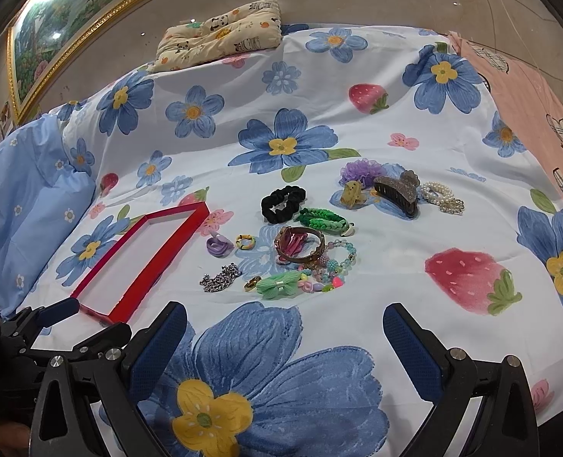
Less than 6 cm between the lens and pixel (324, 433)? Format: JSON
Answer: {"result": false}
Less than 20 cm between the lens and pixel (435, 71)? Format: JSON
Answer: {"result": false}
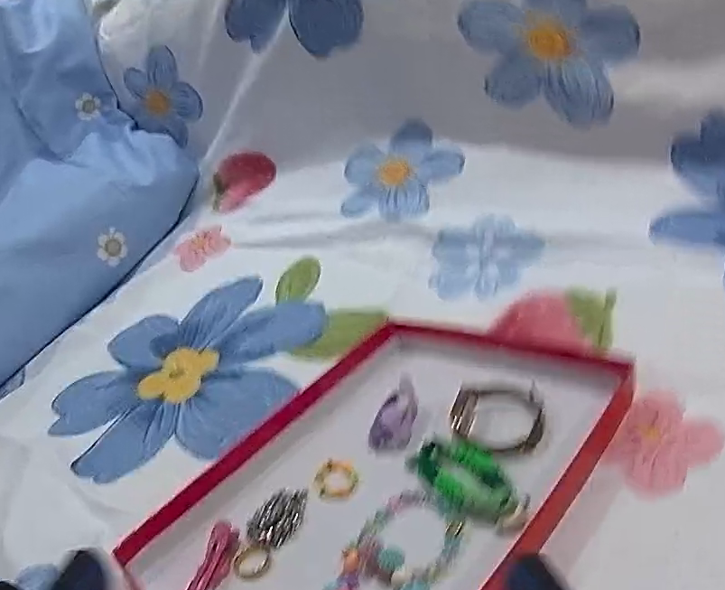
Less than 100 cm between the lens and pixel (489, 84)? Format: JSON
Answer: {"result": true}
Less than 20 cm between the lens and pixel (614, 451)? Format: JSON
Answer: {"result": false}
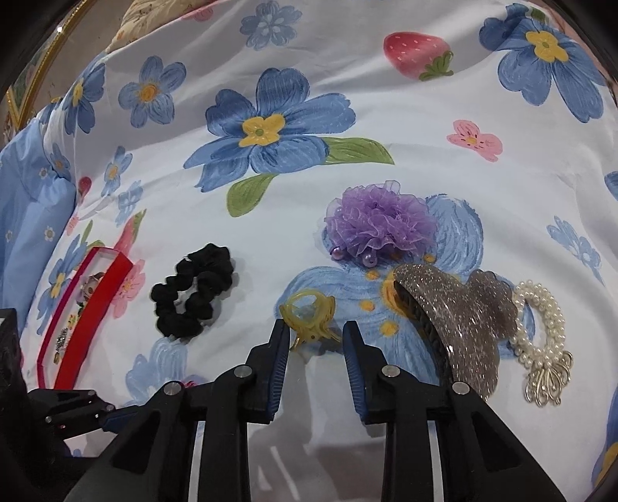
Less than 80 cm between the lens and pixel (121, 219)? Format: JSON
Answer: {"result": true}
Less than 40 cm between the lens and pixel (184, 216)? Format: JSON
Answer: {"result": true}
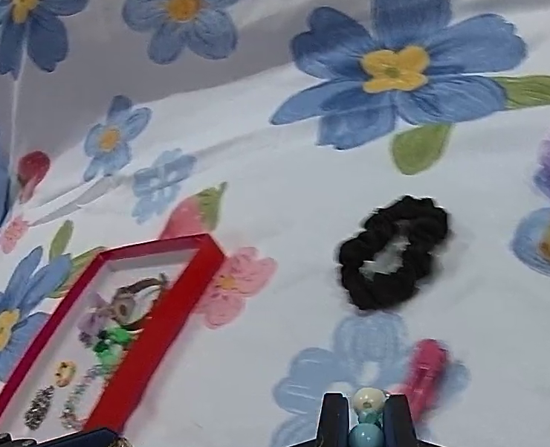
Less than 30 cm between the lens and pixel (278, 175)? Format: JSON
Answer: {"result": false}
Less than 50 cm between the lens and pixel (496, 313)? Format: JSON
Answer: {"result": true}
